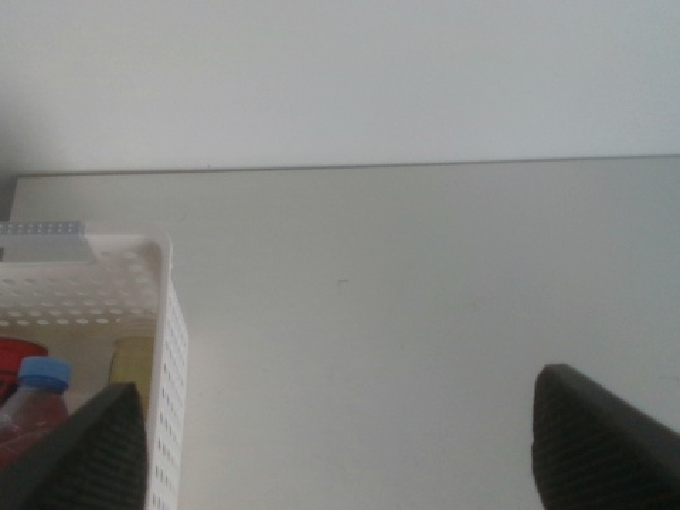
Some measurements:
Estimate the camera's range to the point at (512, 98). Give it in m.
It's roughly 0.522 m from the lens.
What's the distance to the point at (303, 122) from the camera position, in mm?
Close to 539 mm.
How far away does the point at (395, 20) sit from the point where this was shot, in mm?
Roughly 441 mm.
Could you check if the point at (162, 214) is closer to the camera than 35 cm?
No.
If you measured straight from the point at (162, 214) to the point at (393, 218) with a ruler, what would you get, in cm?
Just about 20.5 cm.
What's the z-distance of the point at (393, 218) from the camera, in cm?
I'd say 56.9 cm.
